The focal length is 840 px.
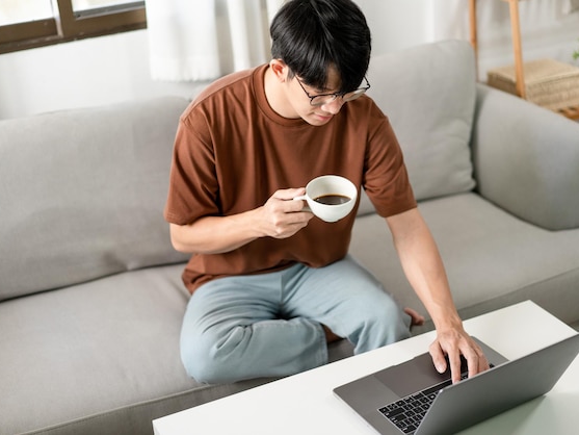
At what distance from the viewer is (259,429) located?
1.42 meters

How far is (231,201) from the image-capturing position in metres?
1.91

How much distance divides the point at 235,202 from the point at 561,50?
1849 millimetres

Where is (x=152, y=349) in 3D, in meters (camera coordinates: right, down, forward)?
(-0.32, 0.30, 1.94)

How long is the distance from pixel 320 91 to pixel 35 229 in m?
0.95

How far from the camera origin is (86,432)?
1770mm

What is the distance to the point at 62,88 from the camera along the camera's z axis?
2558 millimetres

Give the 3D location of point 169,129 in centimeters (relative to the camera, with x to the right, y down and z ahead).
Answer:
(-33, -24, 230)

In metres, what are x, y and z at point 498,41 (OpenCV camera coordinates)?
(0.77, -0.65, 3.11)

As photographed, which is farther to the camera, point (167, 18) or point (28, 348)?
point (167, 18)

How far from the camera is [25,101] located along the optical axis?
2.53 m

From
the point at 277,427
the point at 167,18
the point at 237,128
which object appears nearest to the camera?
the point at 277,427

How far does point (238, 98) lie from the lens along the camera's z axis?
1.85m

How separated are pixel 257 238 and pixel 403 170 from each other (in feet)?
1.21

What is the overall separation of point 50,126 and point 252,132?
68cm

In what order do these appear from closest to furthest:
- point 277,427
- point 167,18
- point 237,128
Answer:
point 277,427
point 237,128
point 167,18

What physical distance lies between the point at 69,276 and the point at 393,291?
853 millimetres

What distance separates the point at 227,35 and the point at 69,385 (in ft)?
4.25

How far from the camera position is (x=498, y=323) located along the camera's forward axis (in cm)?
169

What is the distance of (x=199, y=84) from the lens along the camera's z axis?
8.69 feet

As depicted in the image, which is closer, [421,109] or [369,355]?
[369,355]

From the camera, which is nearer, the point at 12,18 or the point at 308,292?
the point at 308,292

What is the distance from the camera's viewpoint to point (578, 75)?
2.91m
